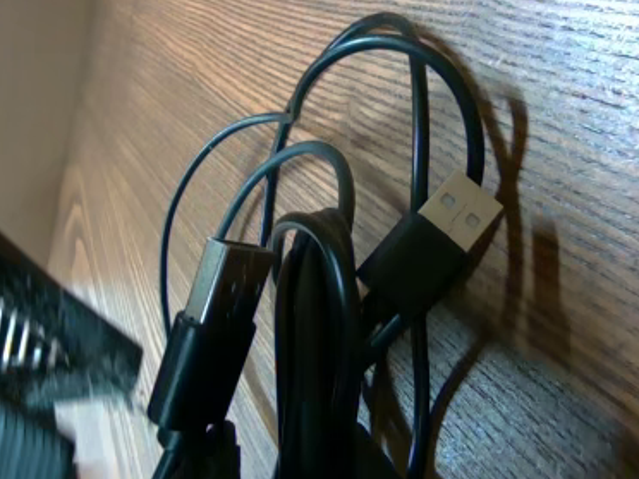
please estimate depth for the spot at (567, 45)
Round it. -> About 11 centimeters
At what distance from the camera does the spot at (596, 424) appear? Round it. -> About 10 centimeters
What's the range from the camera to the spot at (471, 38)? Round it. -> About 13 centimeters
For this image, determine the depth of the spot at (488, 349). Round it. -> About 12 centimeters
